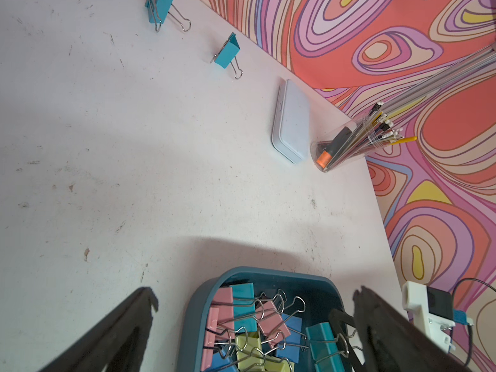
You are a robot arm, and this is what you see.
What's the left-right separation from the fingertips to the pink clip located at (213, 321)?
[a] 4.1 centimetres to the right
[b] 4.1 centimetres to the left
b
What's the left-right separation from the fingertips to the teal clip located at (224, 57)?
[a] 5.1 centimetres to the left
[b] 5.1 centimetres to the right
a
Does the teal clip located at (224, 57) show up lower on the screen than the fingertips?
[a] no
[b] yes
a
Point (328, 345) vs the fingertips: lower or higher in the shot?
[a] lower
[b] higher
a
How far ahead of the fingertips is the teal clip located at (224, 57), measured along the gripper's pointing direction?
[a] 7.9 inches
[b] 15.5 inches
b
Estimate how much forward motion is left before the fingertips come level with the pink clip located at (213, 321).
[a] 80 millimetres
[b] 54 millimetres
a
